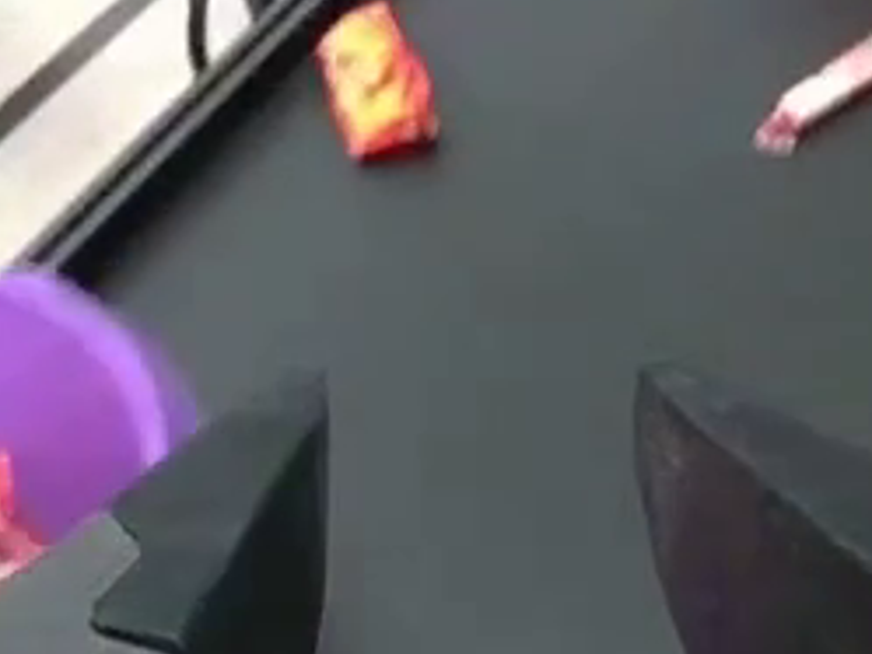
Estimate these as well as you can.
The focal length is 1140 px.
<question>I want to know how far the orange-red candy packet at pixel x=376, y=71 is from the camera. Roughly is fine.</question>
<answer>around 45 centimeters</answer>
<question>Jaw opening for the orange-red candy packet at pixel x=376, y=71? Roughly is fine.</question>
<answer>around 4 centimeters</answer>
